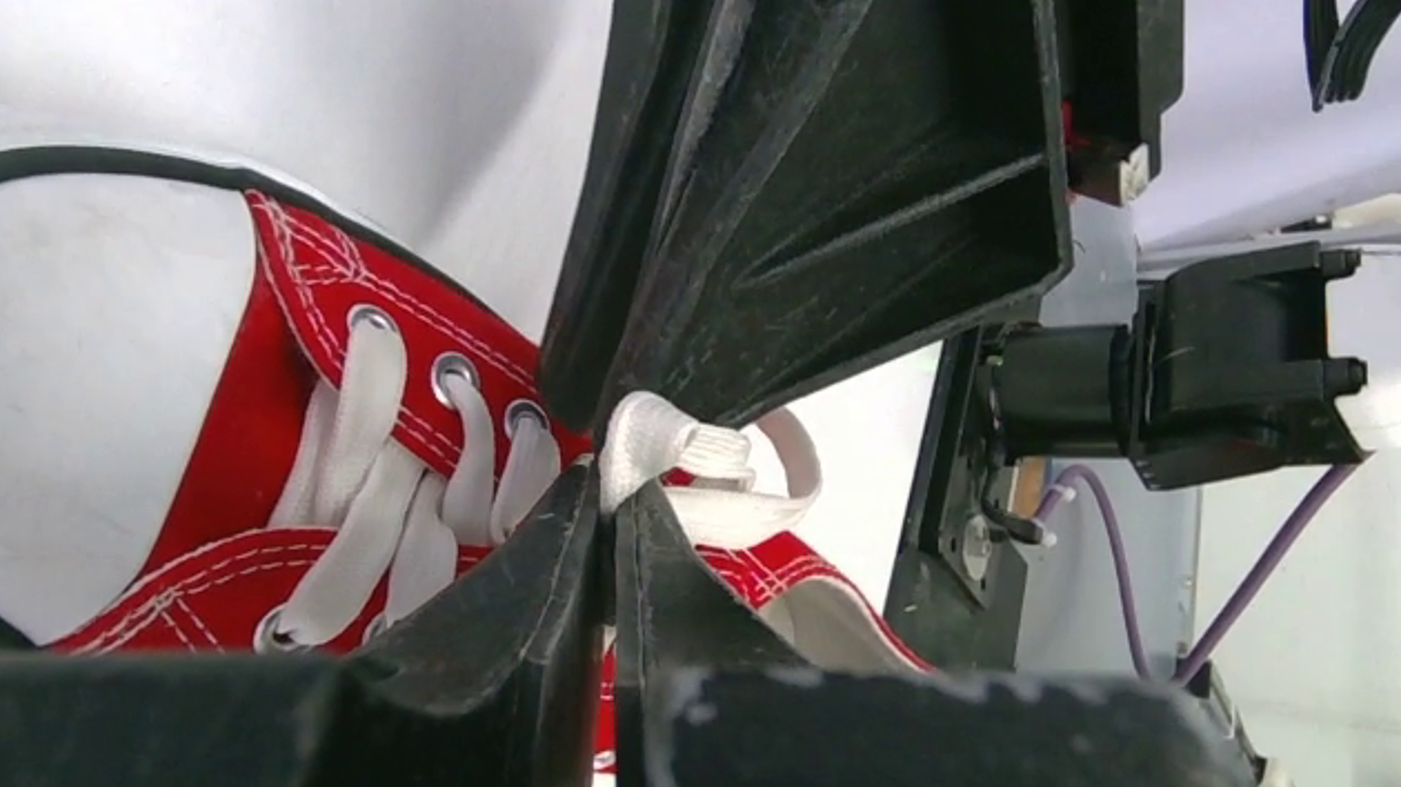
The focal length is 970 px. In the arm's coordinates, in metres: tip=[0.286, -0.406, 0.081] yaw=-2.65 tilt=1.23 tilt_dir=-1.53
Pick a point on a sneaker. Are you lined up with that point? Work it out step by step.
Sneaker: pixel (107, 410)
Spot straight below the gripper: (511, 486)
Offset right in the image ≈ -0.066 m
Offset up in the image ≈ 0.009 m
Image right, in the arm's axes = (cos(yaw), sin(yaw)) = (cos(-2.65), sin(-2.65)) = (-0.882, -0.472)
Image up, in the arm's axes = (-sin(yaw), cos(yaw)) = (0.472, -0.882)
Move = offset right × image right + offset up × image up = -0.066 × (-0.882, -0.472) + 0.009 × (0.472, -0.882) = (0.062, 0.023) m
New position = tip + move = (0.286, -0.406) + (0.062, 0.023) = (0.348, -0.383) m
Distance to move = √(0.062² + 0.023²) = 0.066 m
Lined up (within 0.02 m)? 0.066 ≥ 0.02, so no
